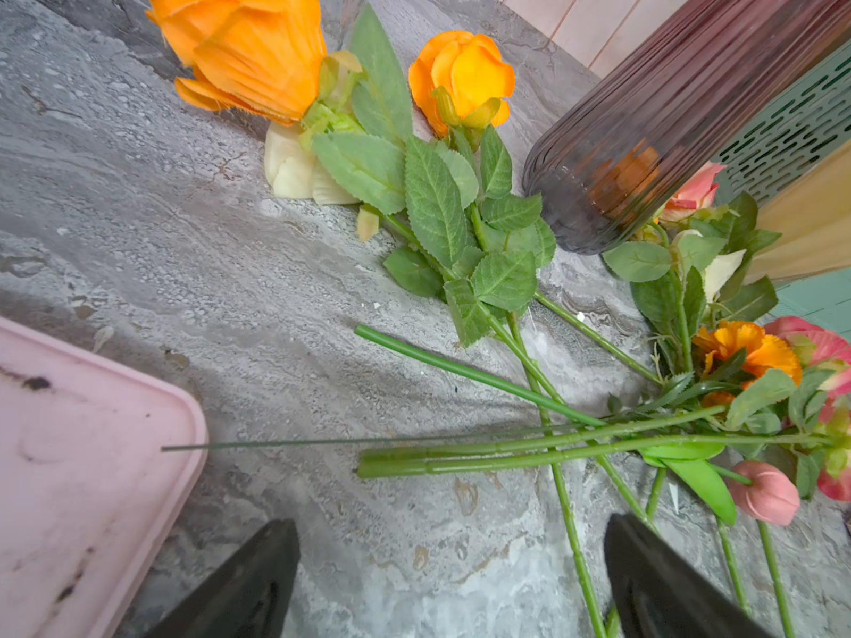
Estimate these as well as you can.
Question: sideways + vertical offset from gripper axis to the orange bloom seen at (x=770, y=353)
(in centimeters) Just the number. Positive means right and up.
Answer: (22.9, -4.4)

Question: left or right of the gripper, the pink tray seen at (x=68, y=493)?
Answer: left

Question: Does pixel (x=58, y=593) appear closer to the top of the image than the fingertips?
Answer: no

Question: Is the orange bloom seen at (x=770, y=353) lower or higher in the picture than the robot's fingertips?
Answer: higher

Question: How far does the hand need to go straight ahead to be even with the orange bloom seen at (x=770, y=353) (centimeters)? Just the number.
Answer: 15.7

